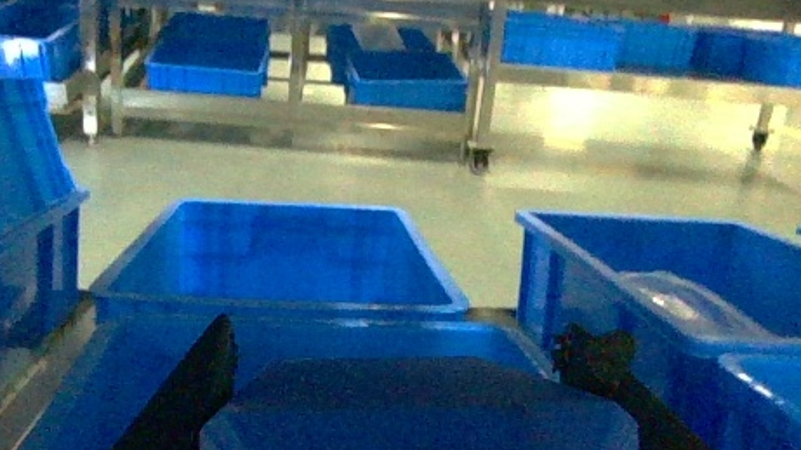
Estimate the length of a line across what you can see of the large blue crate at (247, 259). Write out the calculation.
True size: about 32.2 cm
Edges: (117, 259), (436, 259)
Size in the image = 436 - 117 = 319 px
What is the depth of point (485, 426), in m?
0.069
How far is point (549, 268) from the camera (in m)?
0.884
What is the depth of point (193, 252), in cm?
97.5
